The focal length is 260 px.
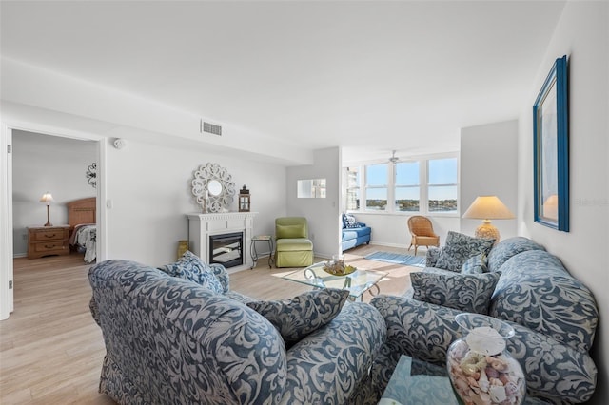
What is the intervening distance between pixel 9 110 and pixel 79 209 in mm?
4684

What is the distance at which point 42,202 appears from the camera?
5.74m

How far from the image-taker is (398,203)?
6.79m

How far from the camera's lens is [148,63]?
7.22 feet

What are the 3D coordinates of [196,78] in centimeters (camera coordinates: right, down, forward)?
(-102, -118, 247)

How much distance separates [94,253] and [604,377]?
6309 mm

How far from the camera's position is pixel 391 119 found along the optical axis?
3.67m

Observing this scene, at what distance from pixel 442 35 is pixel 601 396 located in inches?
83.1

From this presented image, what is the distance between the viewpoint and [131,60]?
7.07ft

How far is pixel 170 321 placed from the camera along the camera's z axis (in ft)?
2.96

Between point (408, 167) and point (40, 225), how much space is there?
8.61m

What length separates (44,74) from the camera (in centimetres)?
230

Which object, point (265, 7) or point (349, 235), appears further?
point (349, 235)

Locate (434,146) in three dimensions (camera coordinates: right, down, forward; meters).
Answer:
(2.77, -1.19, 5.57)

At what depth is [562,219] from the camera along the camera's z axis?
1.44 m

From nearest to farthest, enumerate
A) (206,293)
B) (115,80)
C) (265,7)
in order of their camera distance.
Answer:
(206,293), (265,7), (115,80)

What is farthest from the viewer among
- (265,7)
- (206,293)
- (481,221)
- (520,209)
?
(481,221)

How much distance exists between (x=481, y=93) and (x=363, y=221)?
473cm

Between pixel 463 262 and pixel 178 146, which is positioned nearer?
pixel 463 262

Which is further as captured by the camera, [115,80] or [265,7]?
[115,80]

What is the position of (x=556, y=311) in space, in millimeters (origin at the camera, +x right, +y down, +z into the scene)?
(1037, 449, 1077)

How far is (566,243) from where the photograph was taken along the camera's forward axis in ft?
4.97

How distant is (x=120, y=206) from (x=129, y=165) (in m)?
0.59
